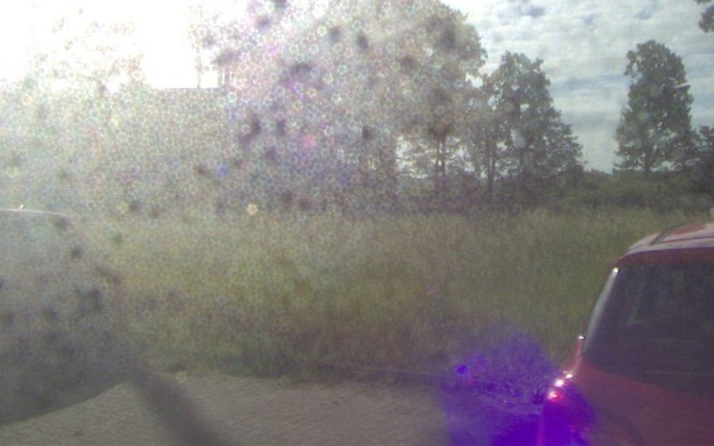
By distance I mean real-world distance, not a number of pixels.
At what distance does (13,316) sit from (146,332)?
152cm

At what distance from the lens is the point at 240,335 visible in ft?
27.6

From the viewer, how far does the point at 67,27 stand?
76590 mm

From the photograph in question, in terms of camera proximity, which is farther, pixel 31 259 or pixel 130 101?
pixel 130 101

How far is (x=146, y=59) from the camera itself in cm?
7235

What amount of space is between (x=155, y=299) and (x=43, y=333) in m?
2.14

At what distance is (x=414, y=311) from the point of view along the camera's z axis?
8.44 metres

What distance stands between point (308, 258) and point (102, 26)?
6771 cm

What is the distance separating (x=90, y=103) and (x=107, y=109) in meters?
3.05

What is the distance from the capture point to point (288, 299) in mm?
8938

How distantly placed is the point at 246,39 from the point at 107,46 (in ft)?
93.2

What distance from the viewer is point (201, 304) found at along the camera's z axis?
9.38 meters

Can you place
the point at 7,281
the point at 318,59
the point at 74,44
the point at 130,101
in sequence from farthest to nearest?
the point at 74,44 > the point at 130,101 > the point at 318,59 > the point at 7,281

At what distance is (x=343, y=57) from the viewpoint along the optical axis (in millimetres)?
51837

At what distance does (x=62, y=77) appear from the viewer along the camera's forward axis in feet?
255

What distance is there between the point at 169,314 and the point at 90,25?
66410 mm

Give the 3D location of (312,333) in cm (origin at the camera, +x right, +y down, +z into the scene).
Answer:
(-44, 105, 822)

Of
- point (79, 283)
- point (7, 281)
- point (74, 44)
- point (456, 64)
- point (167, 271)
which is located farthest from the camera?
point (74, 44)

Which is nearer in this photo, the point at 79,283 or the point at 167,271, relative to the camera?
the point at 79,283

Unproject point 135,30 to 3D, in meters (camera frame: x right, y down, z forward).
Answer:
(-19.42, -16.15, 72.65)

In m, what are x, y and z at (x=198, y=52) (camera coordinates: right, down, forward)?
(-10.54, -10.95, 55.18)

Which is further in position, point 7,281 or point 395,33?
point 395,33

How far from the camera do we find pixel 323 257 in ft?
27.9
